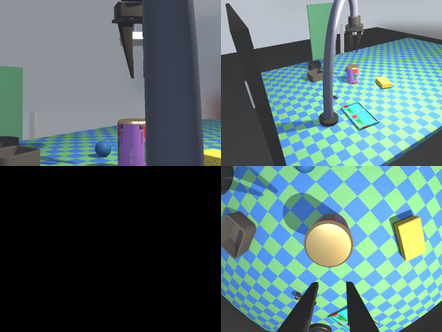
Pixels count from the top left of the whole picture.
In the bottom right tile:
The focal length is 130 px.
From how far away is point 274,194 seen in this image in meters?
0.26

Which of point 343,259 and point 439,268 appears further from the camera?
point 439,268

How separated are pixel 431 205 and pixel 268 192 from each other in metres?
0.41

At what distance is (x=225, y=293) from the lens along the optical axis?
1.331 ft

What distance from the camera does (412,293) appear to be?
35.3 centimetres

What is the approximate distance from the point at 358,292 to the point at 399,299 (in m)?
0.15

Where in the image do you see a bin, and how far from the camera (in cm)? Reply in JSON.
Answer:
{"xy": [235, 234], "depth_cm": 30.0}

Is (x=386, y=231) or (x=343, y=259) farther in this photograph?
(x=386, y=231)

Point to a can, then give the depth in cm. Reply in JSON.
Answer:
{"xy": [329, 241], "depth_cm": 18.3}

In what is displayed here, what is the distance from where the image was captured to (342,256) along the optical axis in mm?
190

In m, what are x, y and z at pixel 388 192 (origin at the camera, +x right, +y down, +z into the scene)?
(0.124, -0.127, 0.248)

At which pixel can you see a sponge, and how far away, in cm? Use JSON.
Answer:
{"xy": [409, 237], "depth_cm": 24.8}

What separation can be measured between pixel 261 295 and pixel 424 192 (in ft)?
1.91

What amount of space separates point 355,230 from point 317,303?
0.831 ft

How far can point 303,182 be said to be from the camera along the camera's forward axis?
9.87 inches

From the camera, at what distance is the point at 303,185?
0.830 feet

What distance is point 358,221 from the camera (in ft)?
0.91

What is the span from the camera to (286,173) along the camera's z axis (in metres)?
0.24

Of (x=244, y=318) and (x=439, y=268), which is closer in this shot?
(x=439, y=268)

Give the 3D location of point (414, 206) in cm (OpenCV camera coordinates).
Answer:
(19.9, -10.4, 25.4)
